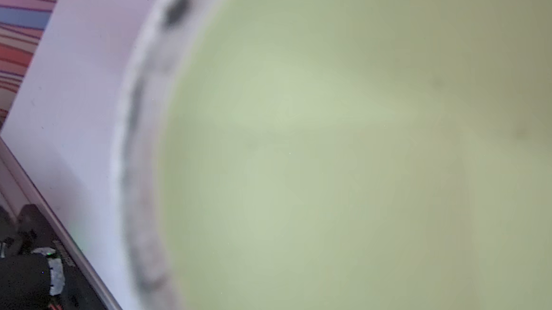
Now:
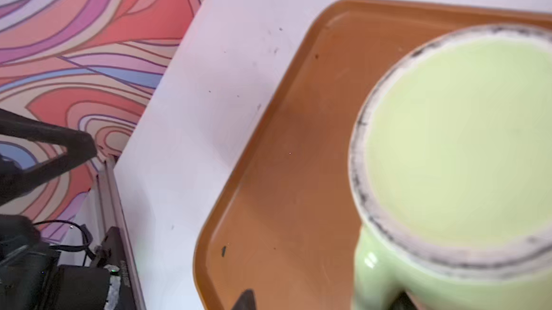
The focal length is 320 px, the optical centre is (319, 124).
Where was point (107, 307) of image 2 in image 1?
[53, 292]
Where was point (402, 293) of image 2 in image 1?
moved
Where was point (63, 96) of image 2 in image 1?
out of view
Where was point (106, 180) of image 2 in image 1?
out of view
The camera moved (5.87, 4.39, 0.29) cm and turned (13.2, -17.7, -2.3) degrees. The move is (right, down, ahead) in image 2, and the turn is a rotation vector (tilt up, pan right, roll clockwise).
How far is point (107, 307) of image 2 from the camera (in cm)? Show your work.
Same point in image 1: (53, 292)
Lens distortion: small, but non-square pixels can throw off triangulation
Depth by eye ≈ 36.1 cm
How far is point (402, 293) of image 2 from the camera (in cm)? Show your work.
Same point in image 1: it moved, so can't triangulate
Depth by eye ≈ 8.7 cm
